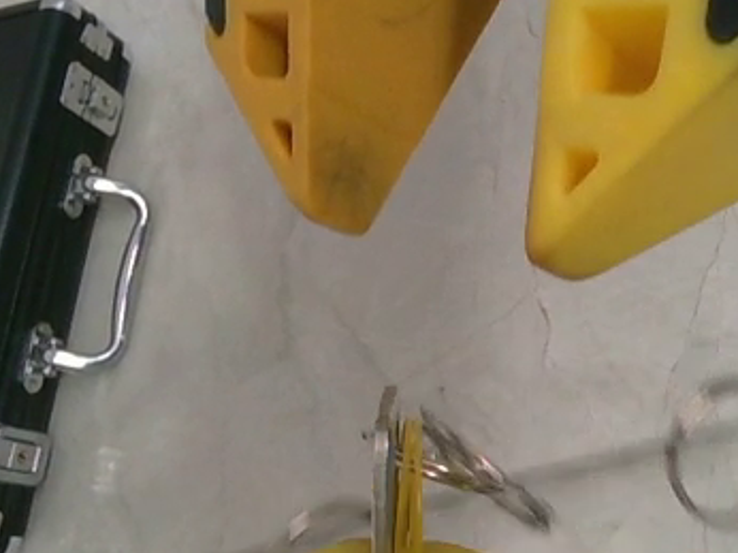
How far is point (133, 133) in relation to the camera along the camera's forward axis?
1.612ft

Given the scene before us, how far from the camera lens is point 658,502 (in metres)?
0.305

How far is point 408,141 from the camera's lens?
0.147 meters

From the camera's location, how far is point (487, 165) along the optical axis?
38.2 centimetres

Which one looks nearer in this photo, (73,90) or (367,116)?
(367,116)

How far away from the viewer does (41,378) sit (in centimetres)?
43.0

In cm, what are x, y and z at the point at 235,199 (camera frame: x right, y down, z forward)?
(-7.0, -4.0, 44.1)

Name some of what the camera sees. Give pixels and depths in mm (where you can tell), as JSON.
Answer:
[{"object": "keyring", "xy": [459, 475]}, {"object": "thin strip", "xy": [600, 462], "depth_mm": 319}]

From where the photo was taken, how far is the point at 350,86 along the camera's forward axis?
0.134m

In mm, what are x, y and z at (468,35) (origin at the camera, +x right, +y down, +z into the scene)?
(19, -45, 156)

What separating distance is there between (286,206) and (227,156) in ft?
0.176

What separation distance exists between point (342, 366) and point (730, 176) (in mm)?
290

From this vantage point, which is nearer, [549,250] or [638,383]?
[549,250]

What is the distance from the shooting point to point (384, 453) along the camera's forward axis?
0.086m

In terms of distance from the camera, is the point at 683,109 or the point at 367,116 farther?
the point at 367,116

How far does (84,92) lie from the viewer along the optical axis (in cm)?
46.2

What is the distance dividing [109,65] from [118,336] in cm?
16.0

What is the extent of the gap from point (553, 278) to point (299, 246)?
0.129m
